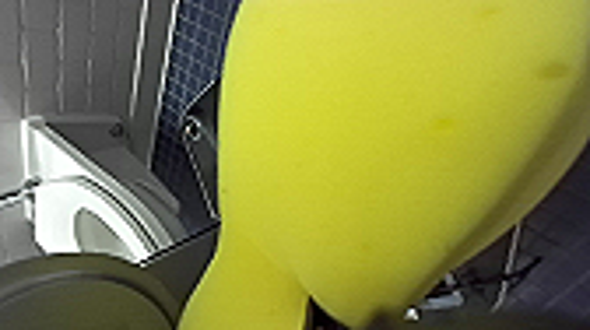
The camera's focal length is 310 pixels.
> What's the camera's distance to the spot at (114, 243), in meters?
0.890
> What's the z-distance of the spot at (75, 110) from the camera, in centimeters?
92.9
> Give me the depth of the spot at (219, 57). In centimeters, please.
97.2
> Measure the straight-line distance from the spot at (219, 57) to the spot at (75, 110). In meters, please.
0.467
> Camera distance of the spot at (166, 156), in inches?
48.3
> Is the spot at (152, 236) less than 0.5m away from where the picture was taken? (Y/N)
N
